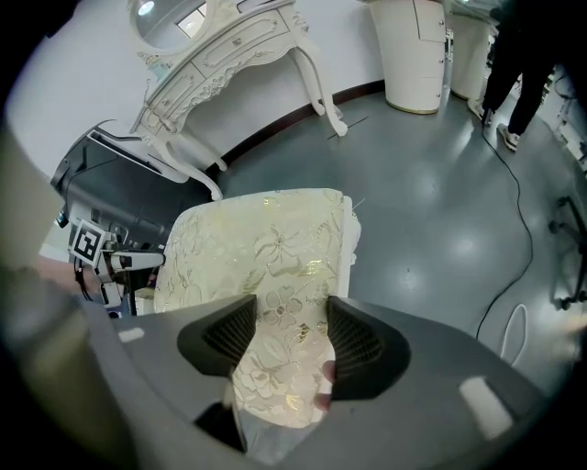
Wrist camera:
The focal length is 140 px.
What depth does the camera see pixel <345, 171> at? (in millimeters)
Pixel <345, 171> sits 621 mm from the camera.

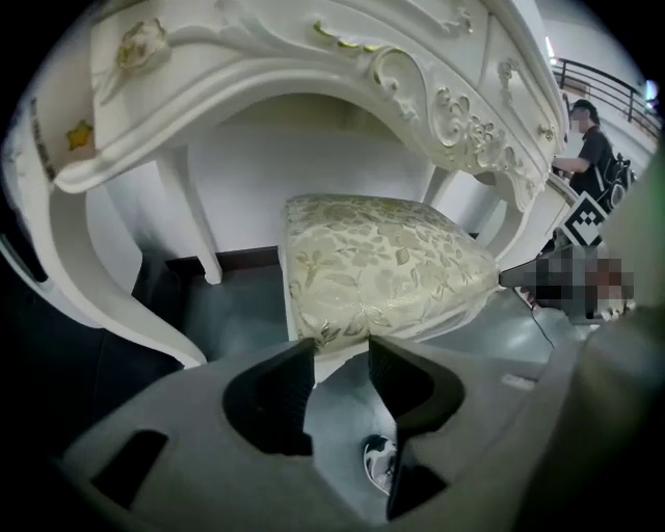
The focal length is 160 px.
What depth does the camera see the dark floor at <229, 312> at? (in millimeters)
The dark floor at <229, 312> sits 495 mm from the camera.

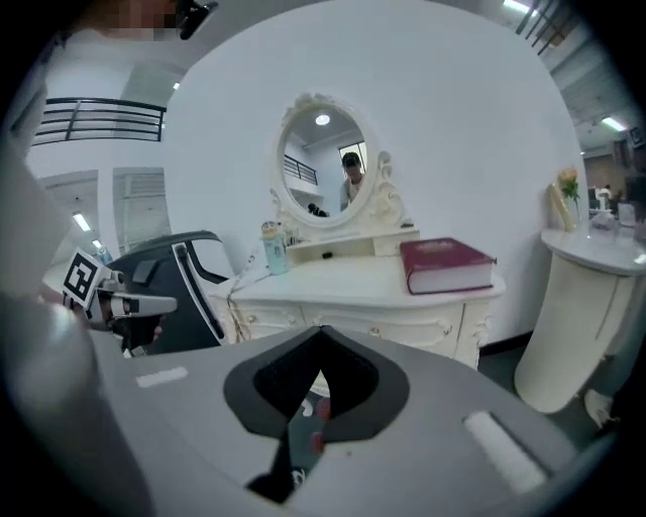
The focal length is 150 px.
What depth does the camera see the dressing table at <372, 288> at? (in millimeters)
The dressing table at <372, 288> sits 338 mm from the camera.

